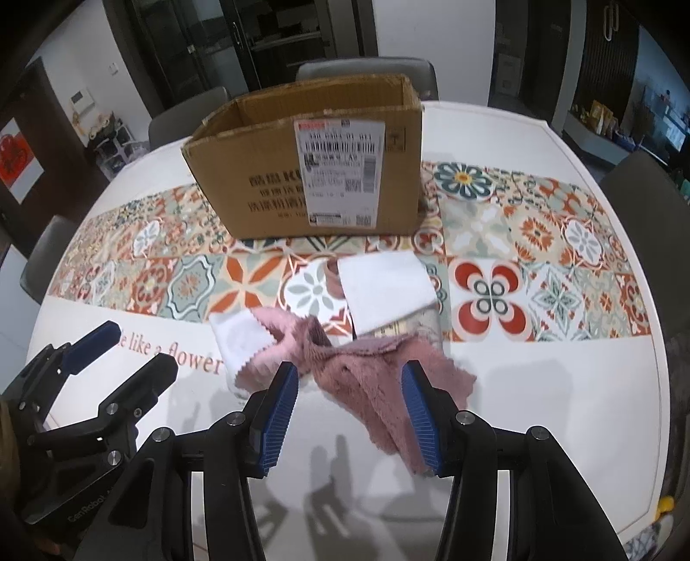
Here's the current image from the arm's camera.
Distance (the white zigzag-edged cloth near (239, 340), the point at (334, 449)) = 12.2 centimeters.
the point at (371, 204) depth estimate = 25.3 centimeters.
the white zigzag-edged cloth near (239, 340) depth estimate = 20.4 centimeters.
